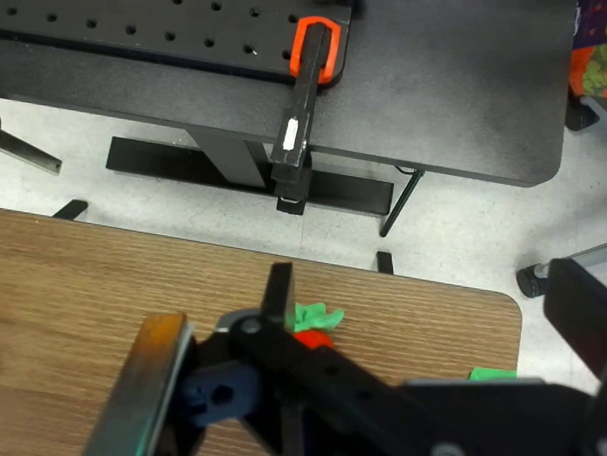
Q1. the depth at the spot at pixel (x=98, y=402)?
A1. 0.311 m

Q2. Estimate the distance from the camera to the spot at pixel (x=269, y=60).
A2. 0.313 m

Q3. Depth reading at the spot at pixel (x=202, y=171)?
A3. 1.037 m

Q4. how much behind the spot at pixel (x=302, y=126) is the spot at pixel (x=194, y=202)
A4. 0.776 m

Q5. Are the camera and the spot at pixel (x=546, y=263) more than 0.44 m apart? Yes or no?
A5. yes

